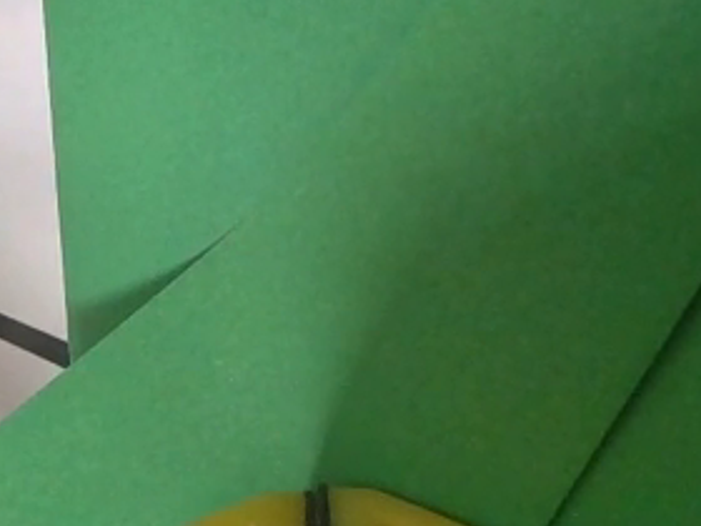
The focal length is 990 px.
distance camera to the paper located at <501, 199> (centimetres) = 7.3
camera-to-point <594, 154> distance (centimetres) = 6.7
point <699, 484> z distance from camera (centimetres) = 7.0
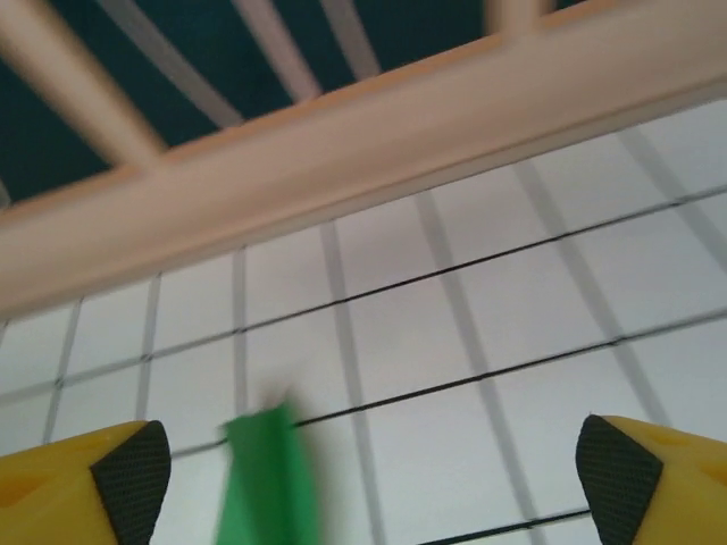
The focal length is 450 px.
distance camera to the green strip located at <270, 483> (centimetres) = 32.9
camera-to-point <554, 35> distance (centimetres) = 37.8
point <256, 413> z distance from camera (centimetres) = 36.4
